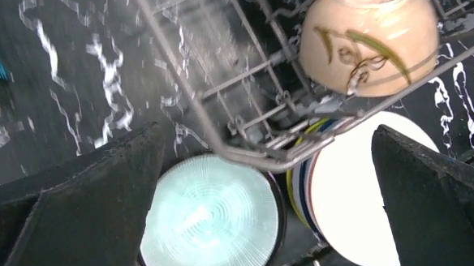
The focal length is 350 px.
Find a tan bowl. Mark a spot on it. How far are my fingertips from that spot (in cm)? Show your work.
Where the fingertips would meet: at (266, 131), depth ≈ 14.9 cm
Tan bowl: at (370, 32), depth ≈ 24.7 cm
Ahead = object depth - fingertip depth = 24.7 - 14.9 = 9.8 cm
Right of the fingertips ≈ 7.2 cm
Down from the fingertips ≈ -5.8 cm
Straight-line distance = √(ahead² + right² + down²) = √(9.8² + 7.2² + (-5.8)²) = 13.5 cm
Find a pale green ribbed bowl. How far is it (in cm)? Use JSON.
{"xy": [210, 238], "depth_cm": 31.5}
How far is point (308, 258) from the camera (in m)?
0.369
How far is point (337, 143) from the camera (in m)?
0.274
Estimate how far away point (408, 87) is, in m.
0.271
